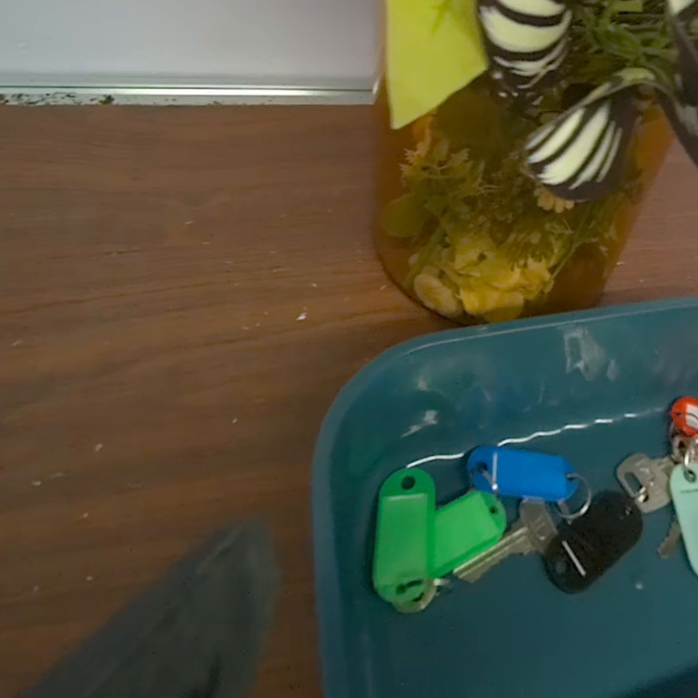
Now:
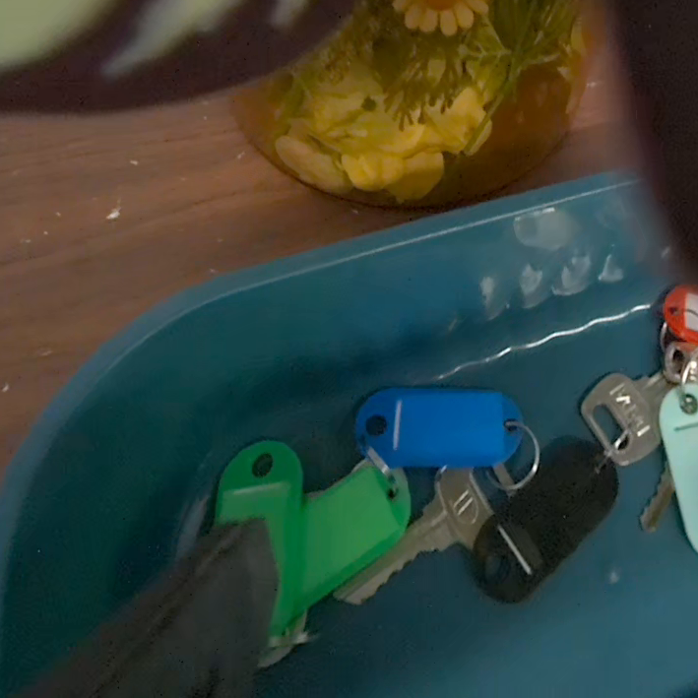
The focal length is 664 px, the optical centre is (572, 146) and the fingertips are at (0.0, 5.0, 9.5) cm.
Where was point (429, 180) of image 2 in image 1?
[513, 313]
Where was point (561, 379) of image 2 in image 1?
[601, 453]
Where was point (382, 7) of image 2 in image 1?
[525, 193]
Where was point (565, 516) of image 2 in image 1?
[607, 540]
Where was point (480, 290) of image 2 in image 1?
[553, 381]
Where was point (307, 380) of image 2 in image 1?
[439, 430]
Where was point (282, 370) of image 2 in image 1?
[427, 420]
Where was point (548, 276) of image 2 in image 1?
[598, 376]
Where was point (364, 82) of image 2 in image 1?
[482, 242]
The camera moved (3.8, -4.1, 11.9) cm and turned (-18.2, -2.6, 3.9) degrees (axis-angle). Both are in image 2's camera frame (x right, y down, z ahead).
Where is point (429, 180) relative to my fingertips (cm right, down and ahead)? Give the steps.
Match in image 1: (513, 313)
Lens distortion: small
Corrected for the turn = (513, 313) rotated by (18.2, 2.6, -3.9) degrees = (549, 101)
Shift in x = 549 − 429 = 120 px
Pixels from centre = 549 − 572 = -23 px
Depth = (focal length × move right − pixels from centre × move ahead) / shift = (664 × 3.8 − (-23) × 11.9) / 120 = (2523.2 − (-273.7)) / 120 = 2796.9 / 120 = 23.3 cm
Right of the camera = (x − centre x) × depth / focal length = (429 − 572) × 23.3 / 664 = -5.0 cm
Down from the camera = (y − centre y) × depth / focal length = (180 − 146) × 23.3 / 664 = 1.2 cm
From the fingertips = (right, down, depth) − fingertips = (-5.0, 1.2, 23.3) − (0.0, 5.0, 9.5) = (-5.0, -3.8, 13.8) cm
Would the fingertips close on that exact spot? no
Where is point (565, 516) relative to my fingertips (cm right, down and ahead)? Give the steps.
Match in image 1: (607, 540)
Lens distortion: small
Corrected for the turn = (607, 540) rotated by (18.2, 2.6, -3.9) degrees = (649, 290)
Shift in y = 290 − 516 = -226 px
Pixels from centre = 290 − 146 = 144 px
Depth = (focal length × move down − pixels from centre × move ahead) / shift = (664 × (-4.1) − 144 × 11.9) / (-226) = (-2722.4 − 1713.6) / (-226) = -4436 / (-226) = 19.6 cm
Right of the camera ≈ -0.2 cm
Down from the camera ≈ 10.2 cm
From the fingertips = (right, down, depth) − fingertips = (-0.2, 10.2, 19.6) − (0.0, 5.0, 9.5) = (-0.2, 5.2, 10.1) cm
Would the fingertips close on that exact spot? no
